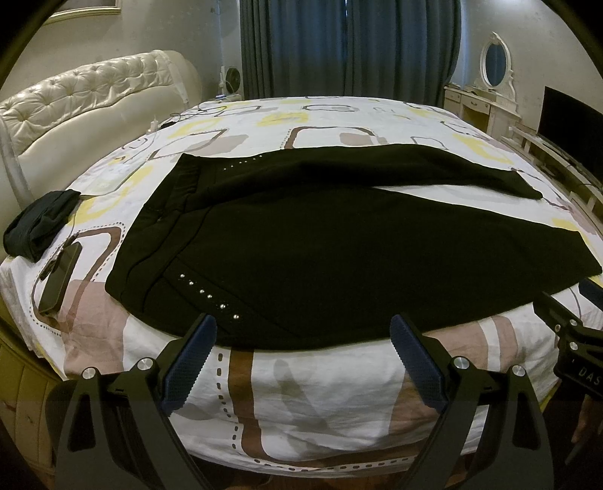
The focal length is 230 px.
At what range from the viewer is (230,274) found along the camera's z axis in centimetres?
22.2

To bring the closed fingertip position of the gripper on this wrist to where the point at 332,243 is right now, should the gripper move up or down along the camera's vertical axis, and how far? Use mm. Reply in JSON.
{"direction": "up", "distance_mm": 44}

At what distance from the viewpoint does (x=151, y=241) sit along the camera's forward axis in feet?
0.85

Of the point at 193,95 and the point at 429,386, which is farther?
the point at 193,95

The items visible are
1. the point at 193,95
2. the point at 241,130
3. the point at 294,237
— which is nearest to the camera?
the point at 294,237

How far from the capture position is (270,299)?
0.20m

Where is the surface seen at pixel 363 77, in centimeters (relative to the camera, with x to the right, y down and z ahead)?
(78.2, -232.4, 234.4)

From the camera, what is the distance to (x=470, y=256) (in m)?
0.23

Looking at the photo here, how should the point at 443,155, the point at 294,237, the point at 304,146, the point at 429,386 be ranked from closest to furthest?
1. the point at 429,386
2. the point at 294,237
3. the point at 443,155
4. the point at 304,146

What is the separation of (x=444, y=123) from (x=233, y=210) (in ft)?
3.74

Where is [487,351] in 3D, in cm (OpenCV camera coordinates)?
(16.6, 8.9, 14.5)

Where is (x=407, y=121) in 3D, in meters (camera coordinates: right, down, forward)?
(0.440, -0.561, 0.800)

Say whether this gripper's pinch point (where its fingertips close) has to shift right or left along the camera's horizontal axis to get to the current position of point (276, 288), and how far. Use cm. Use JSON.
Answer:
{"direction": "left", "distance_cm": 2.6}

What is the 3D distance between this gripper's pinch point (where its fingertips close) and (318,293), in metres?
0.07

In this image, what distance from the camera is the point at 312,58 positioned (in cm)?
220.2

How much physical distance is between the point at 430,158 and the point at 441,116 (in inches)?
44.32

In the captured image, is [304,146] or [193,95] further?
[193,95]

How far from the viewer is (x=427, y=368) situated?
0.233ft

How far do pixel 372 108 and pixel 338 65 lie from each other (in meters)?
2.10

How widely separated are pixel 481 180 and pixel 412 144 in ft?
0.58

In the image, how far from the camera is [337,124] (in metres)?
0.69

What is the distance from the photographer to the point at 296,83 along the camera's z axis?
2.46 meters

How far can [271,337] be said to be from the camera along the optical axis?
6.78 inches

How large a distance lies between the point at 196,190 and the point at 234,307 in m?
0.28

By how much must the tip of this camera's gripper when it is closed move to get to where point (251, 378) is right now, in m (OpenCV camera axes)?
(-0.040, 0.060, 0.021)

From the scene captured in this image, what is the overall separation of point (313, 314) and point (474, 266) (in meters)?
0.20

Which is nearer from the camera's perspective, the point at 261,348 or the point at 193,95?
the point at 261,348
